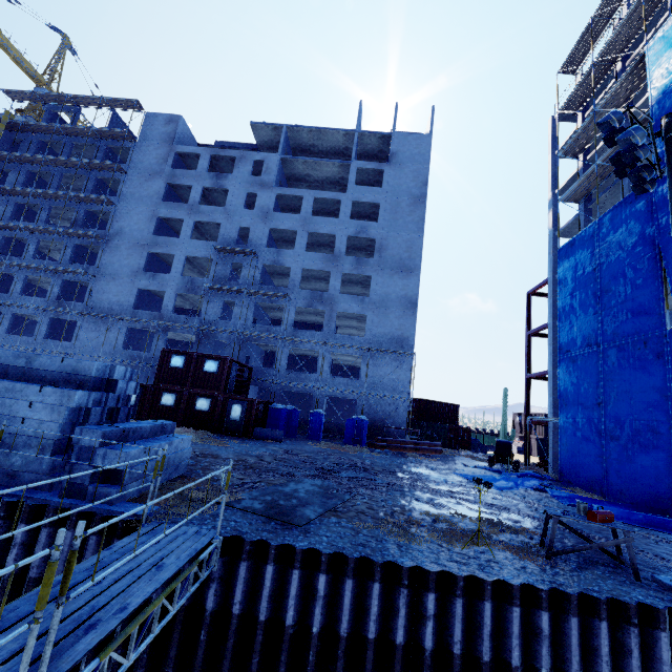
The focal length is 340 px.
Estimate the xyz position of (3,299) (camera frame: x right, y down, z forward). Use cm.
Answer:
(-3341, -364, 3378)

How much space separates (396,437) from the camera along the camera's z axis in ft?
96.7

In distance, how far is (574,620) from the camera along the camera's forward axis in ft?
19.5

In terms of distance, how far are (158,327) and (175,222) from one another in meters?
12.5

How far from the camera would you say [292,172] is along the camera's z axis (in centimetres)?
3850

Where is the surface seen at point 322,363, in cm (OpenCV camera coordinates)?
(-122, 258, 3112)

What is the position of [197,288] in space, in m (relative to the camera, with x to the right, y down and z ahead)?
(-13.65, -4.72, 33.22)

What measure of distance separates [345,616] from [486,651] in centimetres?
250

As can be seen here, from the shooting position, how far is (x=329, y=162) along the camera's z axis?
118 ft

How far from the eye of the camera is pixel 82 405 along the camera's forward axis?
8203 millimetres

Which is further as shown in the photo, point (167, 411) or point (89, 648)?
point (167, 411)

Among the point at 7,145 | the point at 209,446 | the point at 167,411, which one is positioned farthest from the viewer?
the point at 7,145

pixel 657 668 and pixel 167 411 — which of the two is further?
pixel 167 411

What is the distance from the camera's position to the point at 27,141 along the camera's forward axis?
37.9 metres

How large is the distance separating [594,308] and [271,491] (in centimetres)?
2072

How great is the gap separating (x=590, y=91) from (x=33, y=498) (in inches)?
1489

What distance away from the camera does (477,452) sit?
35.2 m

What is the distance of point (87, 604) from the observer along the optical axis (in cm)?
396

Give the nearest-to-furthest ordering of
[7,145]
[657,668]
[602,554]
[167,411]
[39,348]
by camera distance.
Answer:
[657,668]
[602,554]
[167,411]
[39,348]
[7,145]

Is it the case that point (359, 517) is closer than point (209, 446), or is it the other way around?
point (359, 517)

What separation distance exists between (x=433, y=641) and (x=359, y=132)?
136ft

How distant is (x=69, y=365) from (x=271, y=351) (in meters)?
30.6

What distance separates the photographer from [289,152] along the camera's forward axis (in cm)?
3981
